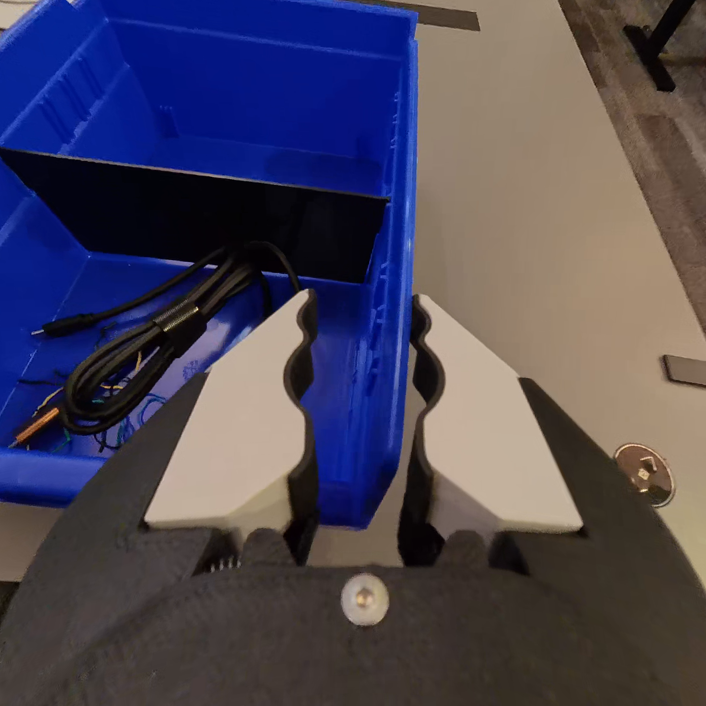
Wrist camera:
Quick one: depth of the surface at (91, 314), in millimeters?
229

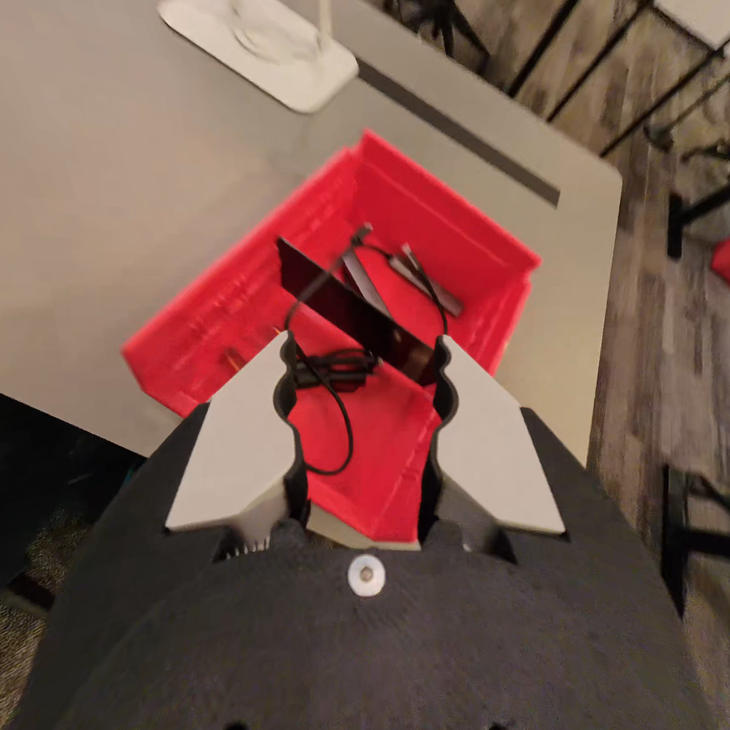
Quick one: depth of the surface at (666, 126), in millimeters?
2284

